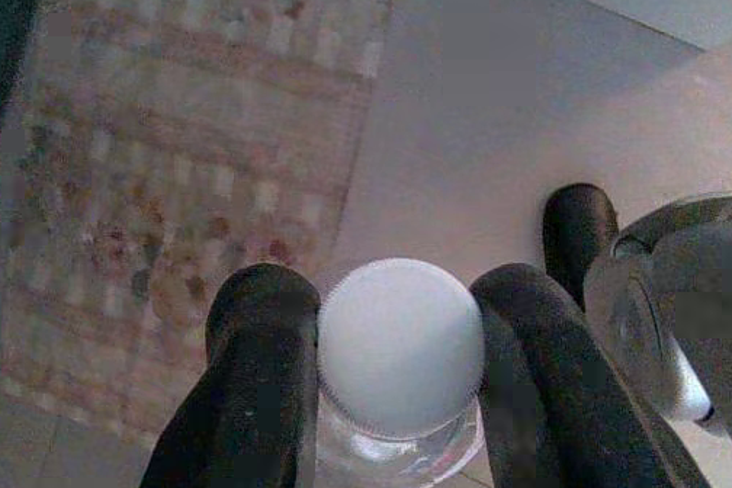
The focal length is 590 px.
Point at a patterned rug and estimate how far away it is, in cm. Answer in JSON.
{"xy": [176, 167], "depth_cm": 68.1}
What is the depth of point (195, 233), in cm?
69.0
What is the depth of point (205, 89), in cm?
65.9
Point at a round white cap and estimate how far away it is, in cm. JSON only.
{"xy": [403, 344], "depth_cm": 8.8}
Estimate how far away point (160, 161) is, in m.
0.684
